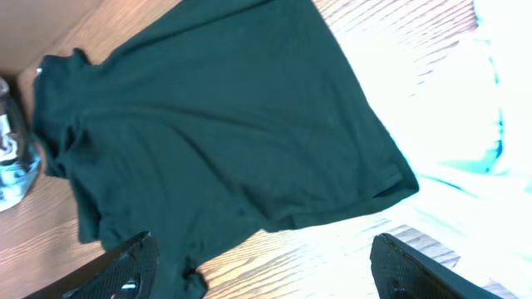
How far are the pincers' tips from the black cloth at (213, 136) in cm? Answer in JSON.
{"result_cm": 32.4}
